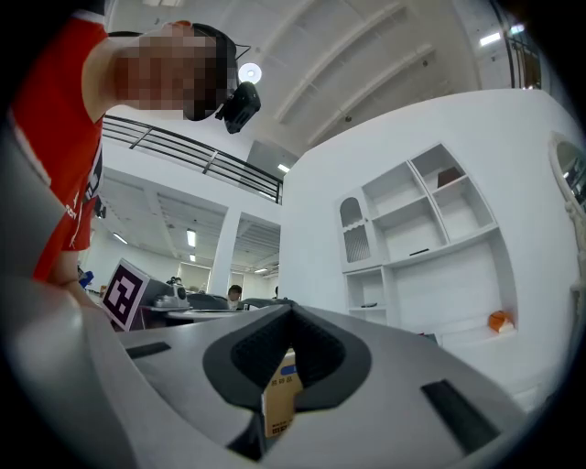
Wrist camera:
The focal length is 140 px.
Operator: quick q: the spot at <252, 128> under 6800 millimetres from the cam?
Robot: Yes
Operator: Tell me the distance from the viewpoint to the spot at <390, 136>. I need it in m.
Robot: 1.066 metres
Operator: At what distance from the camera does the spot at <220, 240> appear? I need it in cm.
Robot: 173.7 centimetres
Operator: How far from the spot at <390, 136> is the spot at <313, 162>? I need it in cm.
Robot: 127.4 centimetres
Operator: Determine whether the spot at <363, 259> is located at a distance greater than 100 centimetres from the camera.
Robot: No
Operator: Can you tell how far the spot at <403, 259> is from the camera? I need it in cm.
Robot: 62.0 centimetres
